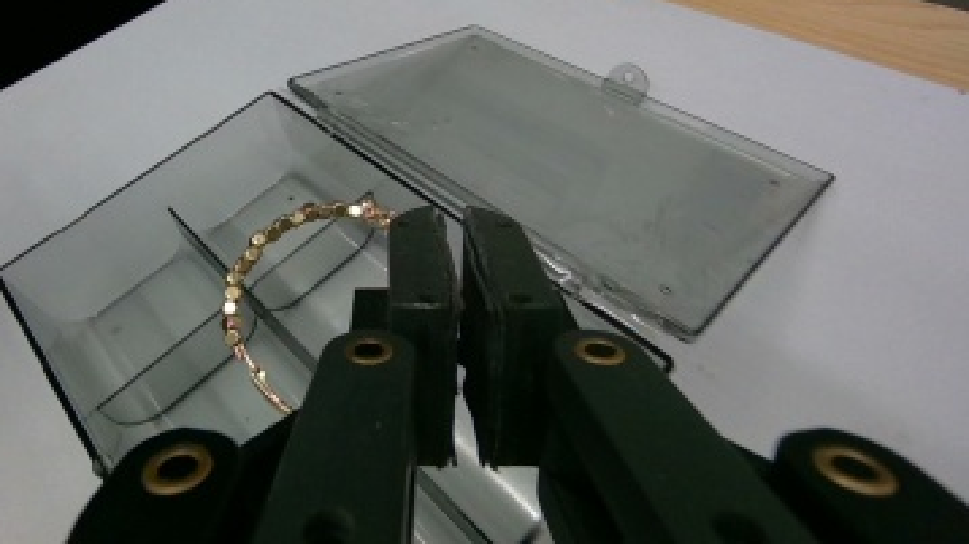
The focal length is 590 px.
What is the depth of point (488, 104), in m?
0.279
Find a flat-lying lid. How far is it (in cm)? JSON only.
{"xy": [656, 201], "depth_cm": 22.8}
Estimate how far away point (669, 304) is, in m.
0.164
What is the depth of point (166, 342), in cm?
22.4
